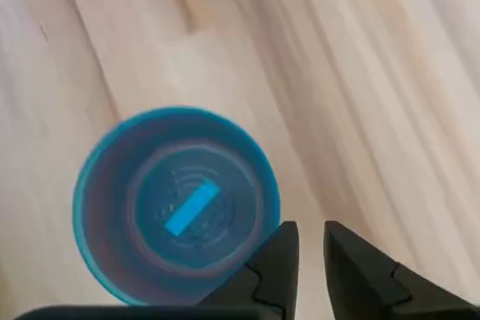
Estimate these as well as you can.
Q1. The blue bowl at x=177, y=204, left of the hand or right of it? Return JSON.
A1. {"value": "left"}

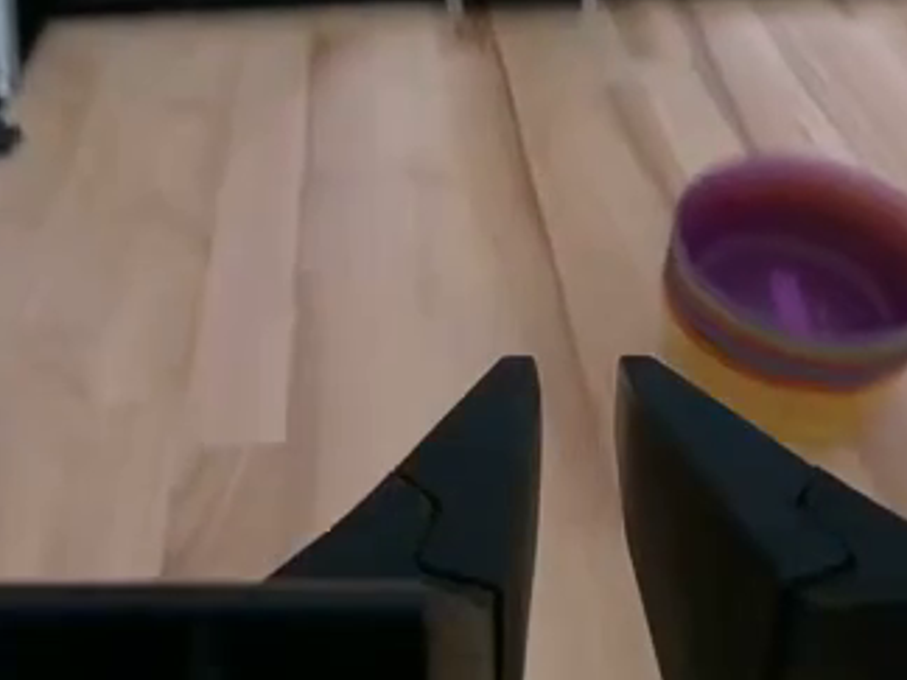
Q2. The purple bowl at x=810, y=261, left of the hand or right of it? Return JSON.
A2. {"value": "right"}

